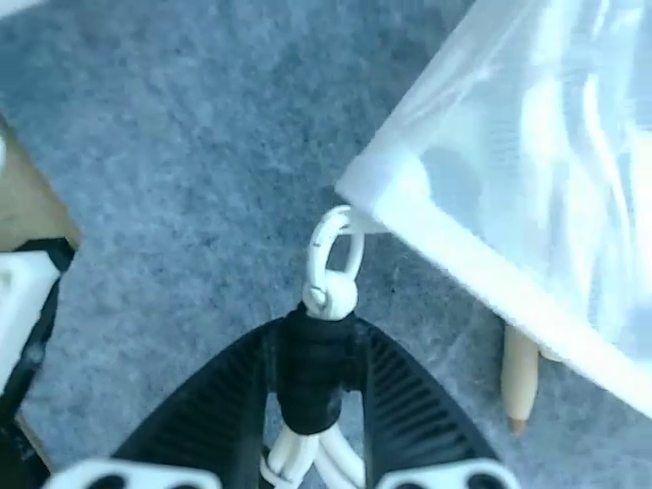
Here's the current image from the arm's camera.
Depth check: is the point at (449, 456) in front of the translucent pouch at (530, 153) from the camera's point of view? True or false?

True.

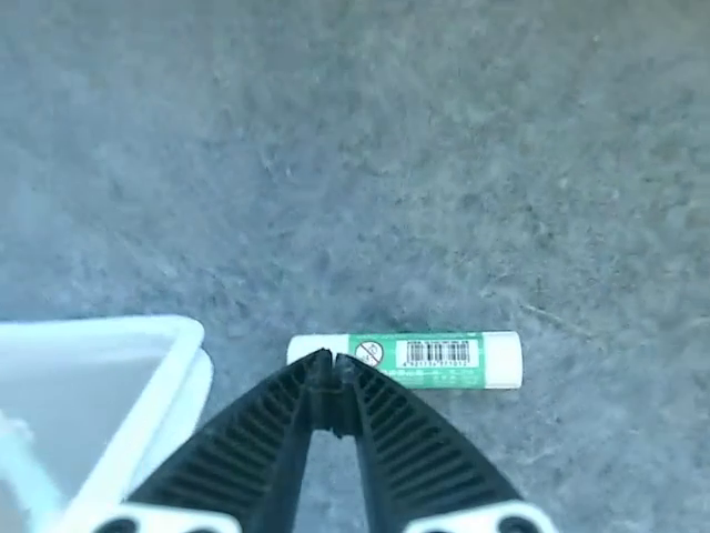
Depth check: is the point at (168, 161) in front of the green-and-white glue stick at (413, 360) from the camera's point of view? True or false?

False.

